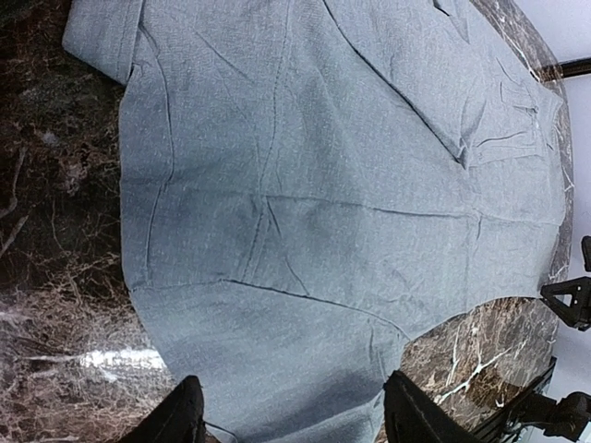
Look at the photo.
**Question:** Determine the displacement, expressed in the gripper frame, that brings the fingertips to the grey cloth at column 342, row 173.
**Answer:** 1.2 inches right, 1.4 inches up and 5.2 inches forward.

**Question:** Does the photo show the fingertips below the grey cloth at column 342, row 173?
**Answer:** Yes.

